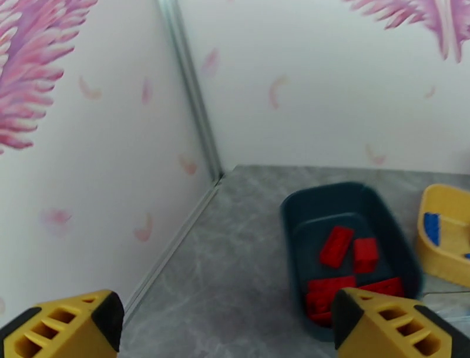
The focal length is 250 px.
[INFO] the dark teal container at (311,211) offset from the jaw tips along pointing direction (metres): 0.27
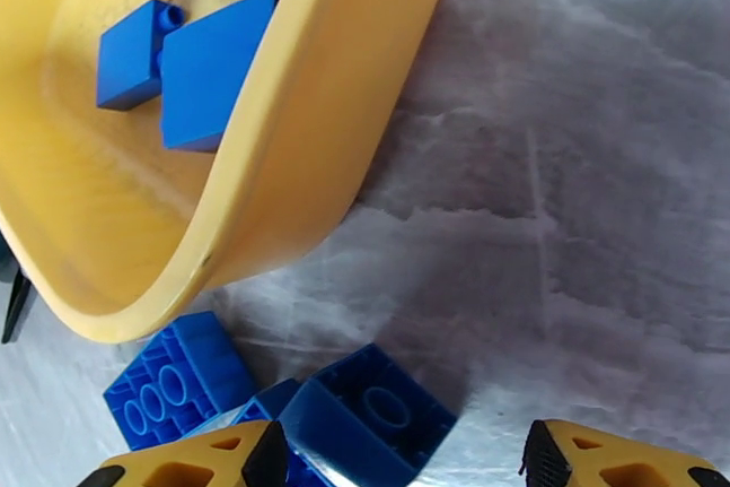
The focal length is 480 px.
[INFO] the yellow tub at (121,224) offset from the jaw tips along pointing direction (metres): 0.05
